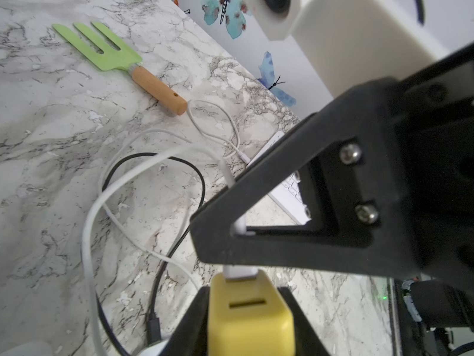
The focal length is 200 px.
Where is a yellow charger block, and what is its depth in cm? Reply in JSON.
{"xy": [251, 319], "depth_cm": 6.0}
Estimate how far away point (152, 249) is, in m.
0.198
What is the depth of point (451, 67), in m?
0.053
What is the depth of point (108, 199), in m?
0.199
